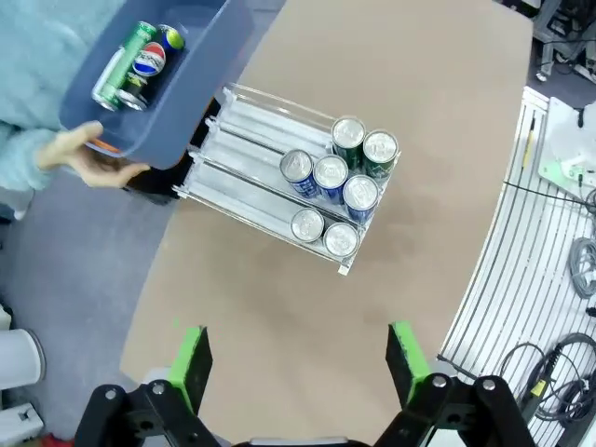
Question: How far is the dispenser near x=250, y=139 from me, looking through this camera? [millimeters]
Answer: about 659 mm

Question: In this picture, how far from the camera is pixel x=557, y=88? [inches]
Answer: about 54 in

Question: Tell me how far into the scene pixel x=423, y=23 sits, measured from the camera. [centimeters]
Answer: about 63 cm

